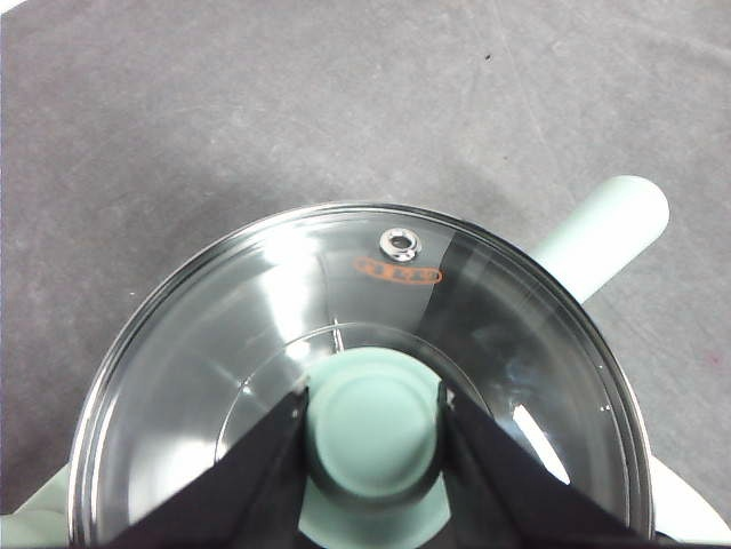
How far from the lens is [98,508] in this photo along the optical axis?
0.455 ft

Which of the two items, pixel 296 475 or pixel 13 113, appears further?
pixel 13 113

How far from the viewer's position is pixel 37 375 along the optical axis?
0.943 feet

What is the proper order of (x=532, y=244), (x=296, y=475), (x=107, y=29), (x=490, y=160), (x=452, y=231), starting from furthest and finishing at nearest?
(x=107, y=29), (x=490, y=160), (x=532, y=244), (x=452, y=231), (x=296, y=475)

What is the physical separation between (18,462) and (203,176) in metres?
0.192

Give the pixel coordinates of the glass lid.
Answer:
[262, 332]

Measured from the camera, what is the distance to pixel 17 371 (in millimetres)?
288

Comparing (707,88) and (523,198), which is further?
(707,88)

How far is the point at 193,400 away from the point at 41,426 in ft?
0.555

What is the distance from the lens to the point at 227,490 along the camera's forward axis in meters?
0.079

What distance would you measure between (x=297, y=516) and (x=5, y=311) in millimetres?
277

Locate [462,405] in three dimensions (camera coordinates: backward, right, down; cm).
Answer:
(-10.6, 1.8, 2.7)

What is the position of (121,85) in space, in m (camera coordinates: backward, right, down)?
(-0.366, -0.177, -0.133)

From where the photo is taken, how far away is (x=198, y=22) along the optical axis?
0.392m

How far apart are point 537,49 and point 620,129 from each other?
0.090m

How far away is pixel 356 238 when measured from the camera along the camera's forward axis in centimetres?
17.2

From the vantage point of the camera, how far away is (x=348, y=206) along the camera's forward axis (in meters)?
0.170

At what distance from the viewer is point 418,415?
0.356 ft
